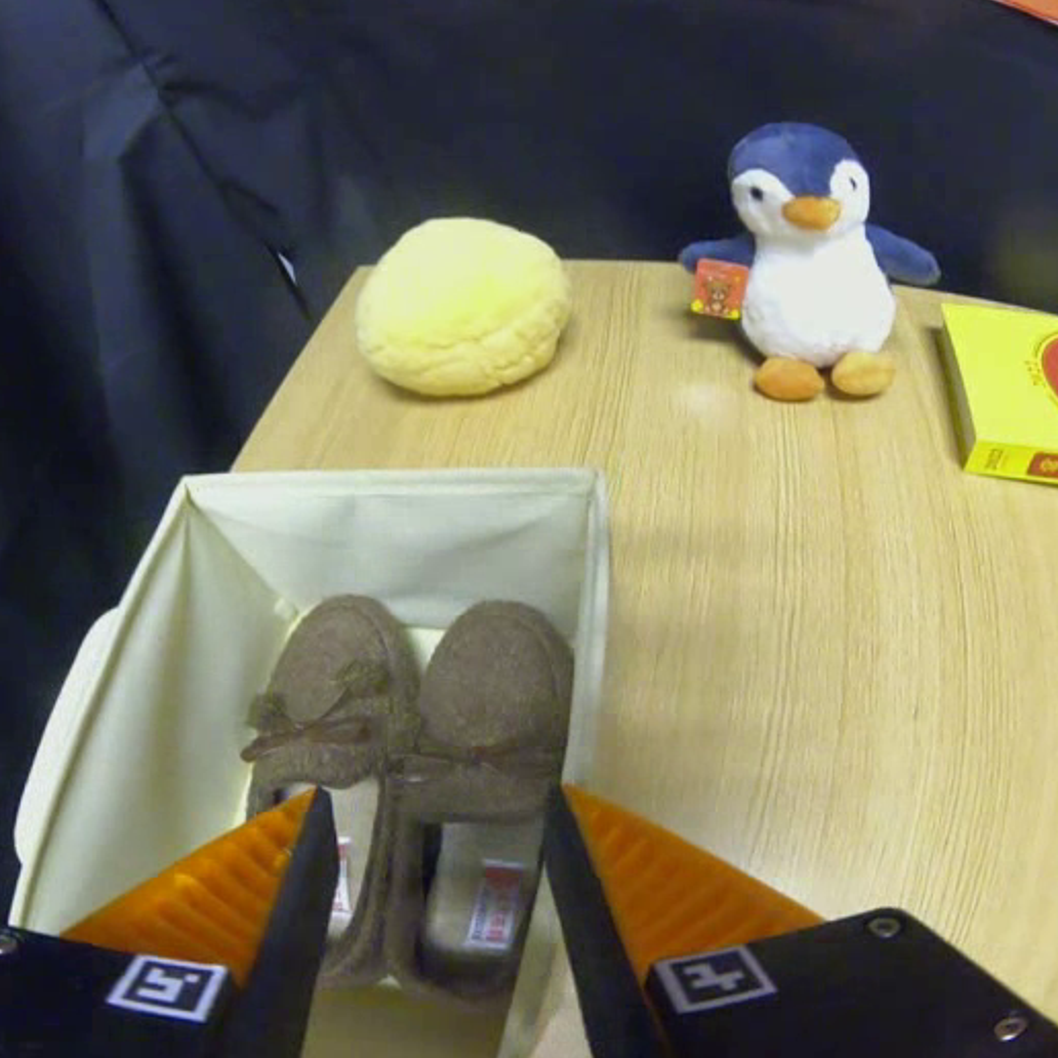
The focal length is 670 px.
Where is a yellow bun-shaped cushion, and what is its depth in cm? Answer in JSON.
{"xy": [466, 306], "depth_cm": 44.6}
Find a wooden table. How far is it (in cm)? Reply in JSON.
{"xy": [853, 665], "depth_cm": 33.6}
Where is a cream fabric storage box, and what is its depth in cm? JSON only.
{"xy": [175, 624], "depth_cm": 29.1}
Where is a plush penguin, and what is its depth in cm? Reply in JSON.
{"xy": [808, 279], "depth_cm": 39.2}
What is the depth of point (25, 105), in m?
0.50
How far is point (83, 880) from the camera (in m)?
0.21
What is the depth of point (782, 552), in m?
0.39
